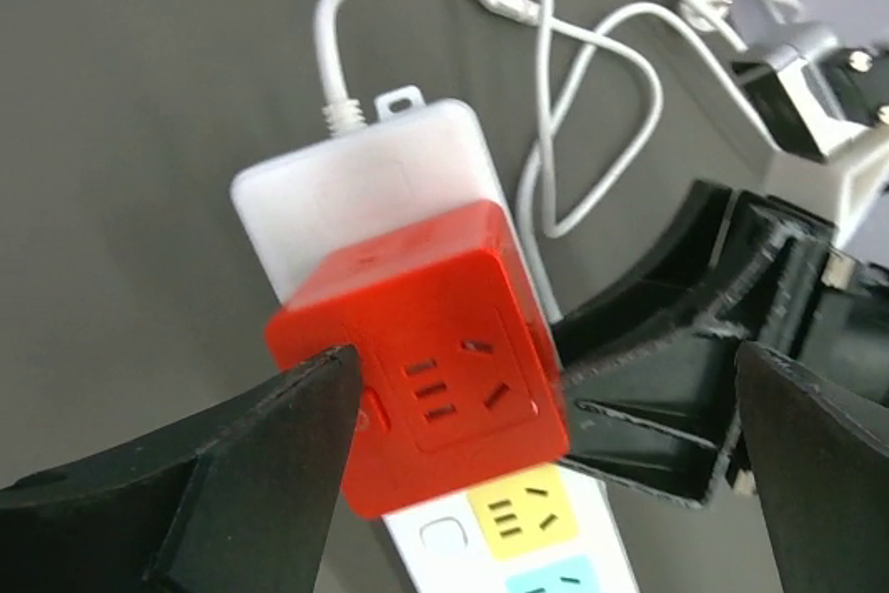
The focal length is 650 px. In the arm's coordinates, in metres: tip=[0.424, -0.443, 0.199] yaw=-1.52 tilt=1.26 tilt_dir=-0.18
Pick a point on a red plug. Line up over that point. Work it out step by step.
Red plug: pixel (425, 358)
Spot straight below the gripper: (533, 362)
Error right in the picture ≈ -0.023 m
Error up in the picture ≈ 0.000 m
Picture right, in the arm's axes = (cos(yaw), sin(yaw)) = (cos(-1.52), sin(-1.52)) = (0.051, -0.999)
Picture up, in the arm's axes = (-sin(yaw), cos(yaw)) = (0.999, 0.051)
Move = error right × picture right + error up × picture up = -0.023 × (0.051, -0.999) + 0.000 × (0.999, 0.051) = (-0.001, 0.023) m
New position = tip + move = (0.424, -0.443) + (-0.001, 0.023) = (0.423, -0.420) m
Length of the move = √((-0.001)² + 0.023²) = 0.023 m
Lined up already (within 0.02 m)? 0.023 ≥ 0.02, so no
